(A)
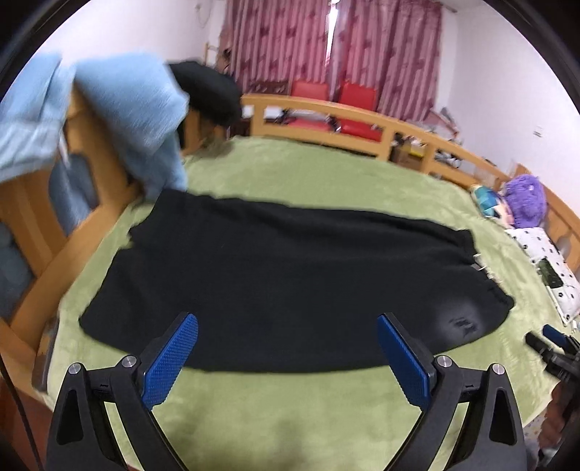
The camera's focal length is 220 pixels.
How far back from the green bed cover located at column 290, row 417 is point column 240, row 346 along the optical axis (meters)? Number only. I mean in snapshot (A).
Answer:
0.068
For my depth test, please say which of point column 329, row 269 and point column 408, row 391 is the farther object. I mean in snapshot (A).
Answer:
point column 329, row 269
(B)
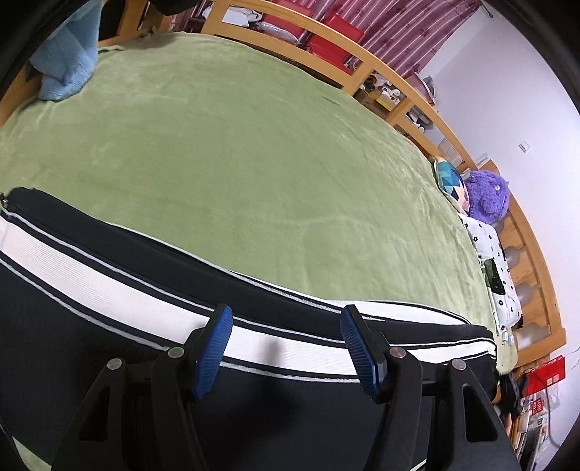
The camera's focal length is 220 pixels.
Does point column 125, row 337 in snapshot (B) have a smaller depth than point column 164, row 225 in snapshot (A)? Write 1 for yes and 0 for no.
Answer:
1
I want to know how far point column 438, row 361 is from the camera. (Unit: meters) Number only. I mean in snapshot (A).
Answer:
0.065
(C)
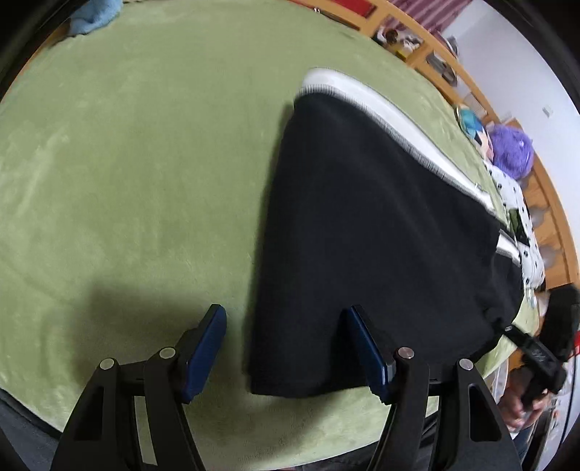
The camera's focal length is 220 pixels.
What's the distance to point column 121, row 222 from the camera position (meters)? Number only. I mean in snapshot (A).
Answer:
0.453
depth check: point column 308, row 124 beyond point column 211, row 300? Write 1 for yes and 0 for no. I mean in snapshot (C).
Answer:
1
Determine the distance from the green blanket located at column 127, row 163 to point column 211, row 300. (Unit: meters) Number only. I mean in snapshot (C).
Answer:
0.106
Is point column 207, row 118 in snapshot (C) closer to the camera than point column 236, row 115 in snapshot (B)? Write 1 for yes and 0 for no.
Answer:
1
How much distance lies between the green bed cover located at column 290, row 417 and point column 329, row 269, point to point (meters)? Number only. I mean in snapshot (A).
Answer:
0.270
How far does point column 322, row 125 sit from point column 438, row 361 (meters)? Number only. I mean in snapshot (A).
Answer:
1.877
